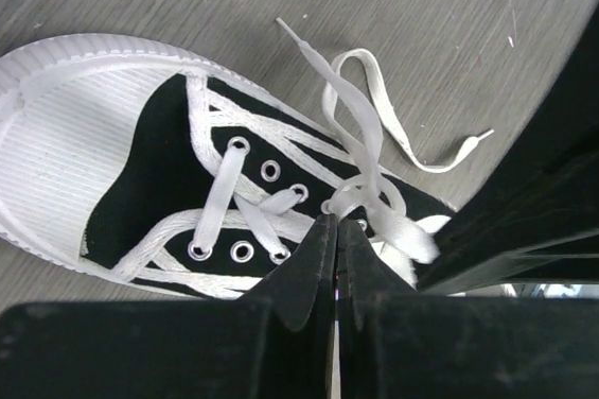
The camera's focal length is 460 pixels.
Assuming grippers parked at each side edge of the image and the closer one picks things up, will the right gripper pick up the shoe?
=> No.
If a robot used the shoe's position as its estimate of where the white ribbed sole is, which way would that estimate be off in the image, left or right?
=> Right.
Suppose a hand presses on the camera-view right side of the white ribbed sole and shoves it sideways; will the white ribbed sole go away from the gripper or toward the gripper?
=> Away from the gripper.
